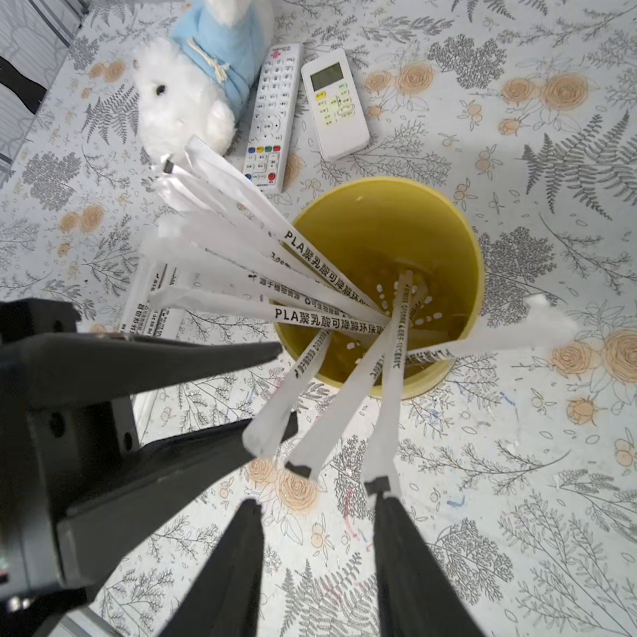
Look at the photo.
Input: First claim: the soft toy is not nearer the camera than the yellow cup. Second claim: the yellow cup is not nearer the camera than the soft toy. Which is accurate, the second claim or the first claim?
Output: the first claim
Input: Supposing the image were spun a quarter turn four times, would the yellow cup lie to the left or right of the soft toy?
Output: right
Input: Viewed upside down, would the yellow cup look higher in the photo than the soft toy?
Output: yes
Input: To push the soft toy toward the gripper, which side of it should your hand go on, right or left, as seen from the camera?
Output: left
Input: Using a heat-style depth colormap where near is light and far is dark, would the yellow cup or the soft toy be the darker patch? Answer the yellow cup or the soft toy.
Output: the soft toy
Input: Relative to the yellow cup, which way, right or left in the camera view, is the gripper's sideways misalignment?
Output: left
